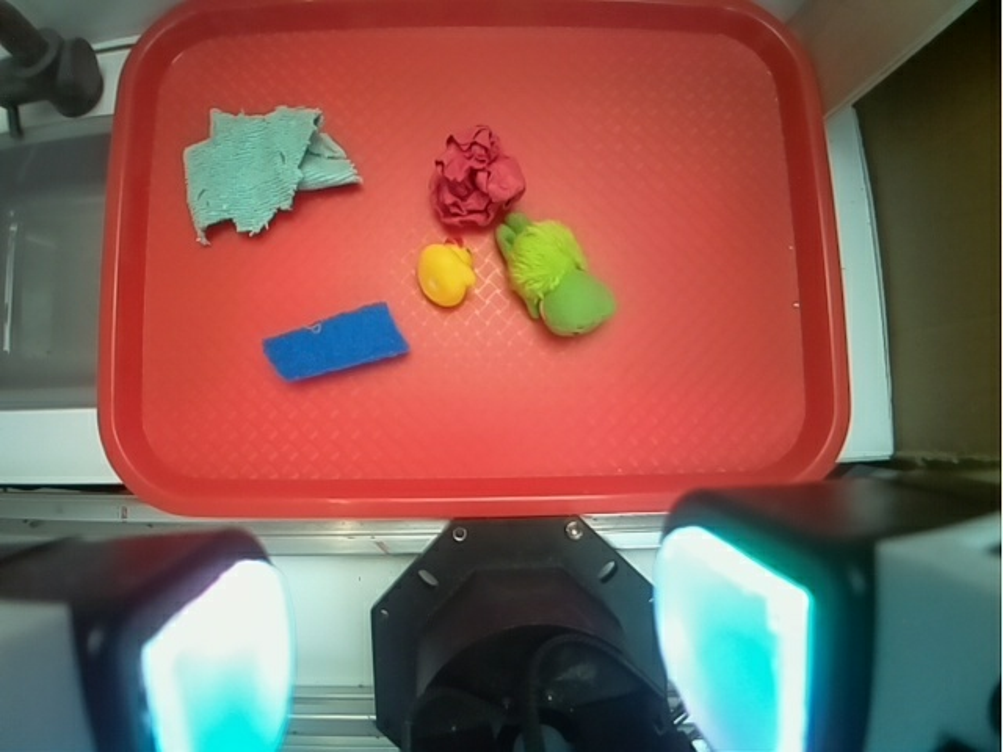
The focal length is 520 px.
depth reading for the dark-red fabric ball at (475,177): 26.3 centimeters
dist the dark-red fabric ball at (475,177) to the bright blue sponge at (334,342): 11.1 centimeters
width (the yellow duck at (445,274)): 3.0 centimeters
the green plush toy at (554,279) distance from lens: 25.9 centimeters
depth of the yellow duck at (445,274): 26.7 centimeters
